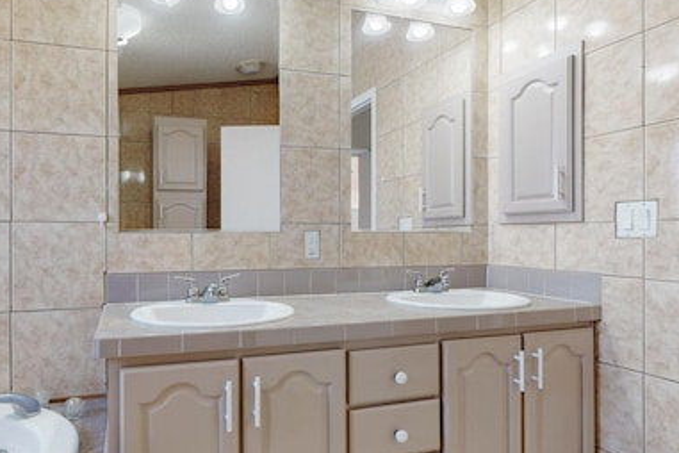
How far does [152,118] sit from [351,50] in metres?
0.88

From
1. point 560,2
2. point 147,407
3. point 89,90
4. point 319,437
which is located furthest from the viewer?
point 560,2

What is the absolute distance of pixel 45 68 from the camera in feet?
5.17

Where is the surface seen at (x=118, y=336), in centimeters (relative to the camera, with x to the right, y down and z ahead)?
(-54, 27, 111)

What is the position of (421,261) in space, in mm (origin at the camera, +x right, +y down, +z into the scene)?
(341, 156, 2229)

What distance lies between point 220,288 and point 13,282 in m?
0.71

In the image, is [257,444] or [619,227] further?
[619,227]

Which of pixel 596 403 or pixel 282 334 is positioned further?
pixel 596 403

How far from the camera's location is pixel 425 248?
7.34 ft

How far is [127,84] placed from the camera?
1714 millimetres

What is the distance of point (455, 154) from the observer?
2.31m

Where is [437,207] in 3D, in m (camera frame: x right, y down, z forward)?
(0.42, -0.08, 2.28)

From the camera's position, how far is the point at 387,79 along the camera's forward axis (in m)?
2.19

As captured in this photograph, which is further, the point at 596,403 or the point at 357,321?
the point at 596,403

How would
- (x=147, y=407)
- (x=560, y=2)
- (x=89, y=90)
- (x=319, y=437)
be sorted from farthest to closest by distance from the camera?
(x=560, y=2)
(x=89, y=90)
(x=319, y=437)
(x=147, y=407)

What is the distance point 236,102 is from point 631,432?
5.88ft

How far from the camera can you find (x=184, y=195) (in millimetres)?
1793

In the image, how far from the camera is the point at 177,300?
174 centimetres

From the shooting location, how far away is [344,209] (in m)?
2.07

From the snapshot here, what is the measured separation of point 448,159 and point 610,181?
25.7 inches

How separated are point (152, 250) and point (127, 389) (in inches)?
27.9

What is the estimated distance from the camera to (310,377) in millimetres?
1349

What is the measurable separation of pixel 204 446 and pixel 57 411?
0.65 metres
